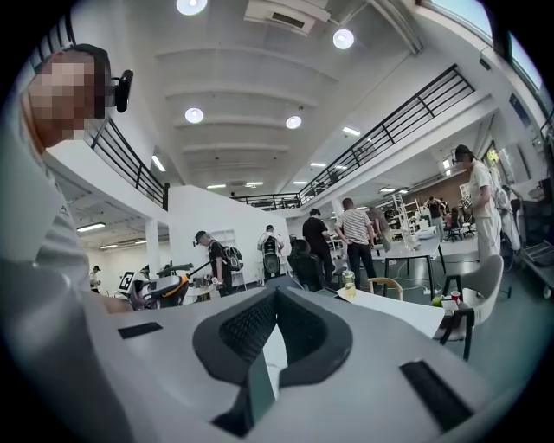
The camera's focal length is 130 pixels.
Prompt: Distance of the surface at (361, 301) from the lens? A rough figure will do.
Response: 63 centimeters

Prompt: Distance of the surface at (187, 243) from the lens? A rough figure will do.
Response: 351 centimeters

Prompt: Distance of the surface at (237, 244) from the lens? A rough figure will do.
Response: 399 centimeters

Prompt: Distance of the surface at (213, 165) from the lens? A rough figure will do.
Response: 655 centimeters

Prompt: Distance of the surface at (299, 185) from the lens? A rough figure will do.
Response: 987 centimeters

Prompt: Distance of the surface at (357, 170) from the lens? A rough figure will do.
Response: 338 centimeters

